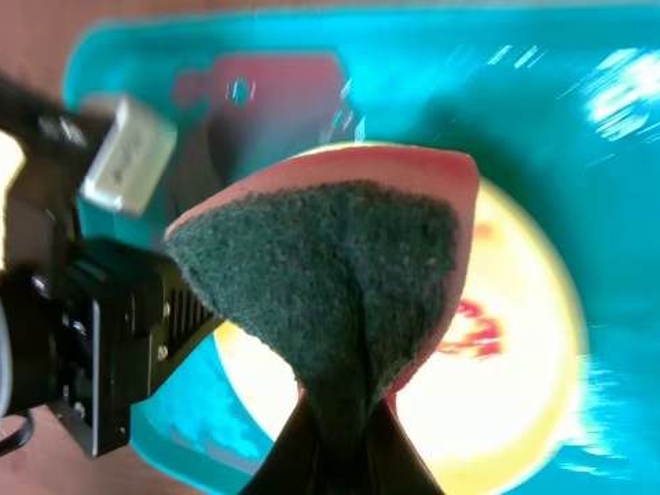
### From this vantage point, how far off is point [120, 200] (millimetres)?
167 mm

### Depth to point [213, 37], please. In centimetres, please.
22.6 cm

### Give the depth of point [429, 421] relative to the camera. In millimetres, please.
224 mm

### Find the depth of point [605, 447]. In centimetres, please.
19.7 cm

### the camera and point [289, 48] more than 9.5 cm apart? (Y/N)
Y

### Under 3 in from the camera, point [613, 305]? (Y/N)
N

